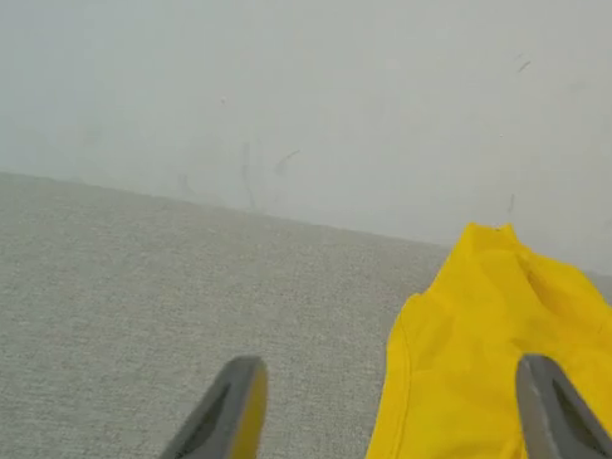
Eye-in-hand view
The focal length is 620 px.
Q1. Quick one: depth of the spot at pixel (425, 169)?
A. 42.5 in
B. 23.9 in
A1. B

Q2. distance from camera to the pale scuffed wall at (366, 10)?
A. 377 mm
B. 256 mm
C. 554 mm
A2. C

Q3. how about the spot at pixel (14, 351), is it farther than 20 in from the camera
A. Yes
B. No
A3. B

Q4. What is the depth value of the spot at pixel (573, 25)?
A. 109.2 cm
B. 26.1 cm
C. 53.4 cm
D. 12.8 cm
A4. C

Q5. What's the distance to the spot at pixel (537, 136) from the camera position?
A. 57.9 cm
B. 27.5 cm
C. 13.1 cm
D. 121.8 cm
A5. A

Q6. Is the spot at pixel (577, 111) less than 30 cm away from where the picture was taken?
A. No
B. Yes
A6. A

